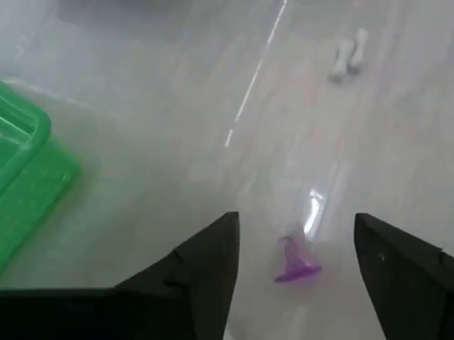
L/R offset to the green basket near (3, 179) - left by 0.097 m
